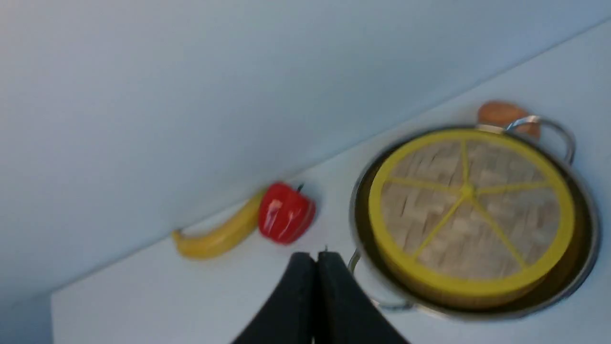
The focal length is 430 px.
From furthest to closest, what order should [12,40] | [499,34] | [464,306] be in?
[499,34] > [464,306] > [12,40]

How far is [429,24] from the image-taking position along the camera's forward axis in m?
0.541

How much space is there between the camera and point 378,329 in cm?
7.9

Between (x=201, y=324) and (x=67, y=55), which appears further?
(x=201, y=324)

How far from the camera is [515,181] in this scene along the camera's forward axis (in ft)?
1.706

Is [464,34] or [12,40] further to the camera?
[464,34]

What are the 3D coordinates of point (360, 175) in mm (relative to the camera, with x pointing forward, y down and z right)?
(628, -3, 76)

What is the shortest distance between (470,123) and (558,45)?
19.6 cm

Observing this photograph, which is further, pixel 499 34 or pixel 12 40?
pixel 499 34

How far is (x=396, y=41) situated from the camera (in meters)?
0.541

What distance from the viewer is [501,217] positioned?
19.58 inches

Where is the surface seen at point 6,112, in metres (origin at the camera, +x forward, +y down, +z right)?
(0.415, -0.062, -0.289)

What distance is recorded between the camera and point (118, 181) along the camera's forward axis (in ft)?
1.764

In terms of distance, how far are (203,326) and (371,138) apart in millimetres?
375

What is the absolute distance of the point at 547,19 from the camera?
0.611 m

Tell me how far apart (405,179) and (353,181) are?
0.123 meters

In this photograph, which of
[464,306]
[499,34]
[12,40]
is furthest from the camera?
[499,34]

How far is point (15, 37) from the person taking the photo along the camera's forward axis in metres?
0.370

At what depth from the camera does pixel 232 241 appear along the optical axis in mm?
646

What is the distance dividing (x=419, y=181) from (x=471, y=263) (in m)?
0.121

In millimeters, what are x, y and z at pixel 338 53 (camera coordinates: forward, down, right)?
(522, -150, 36)

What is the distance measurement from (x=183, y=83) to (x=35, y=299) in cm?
44.2

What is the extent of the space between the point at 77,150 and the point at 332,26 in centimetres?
31.6
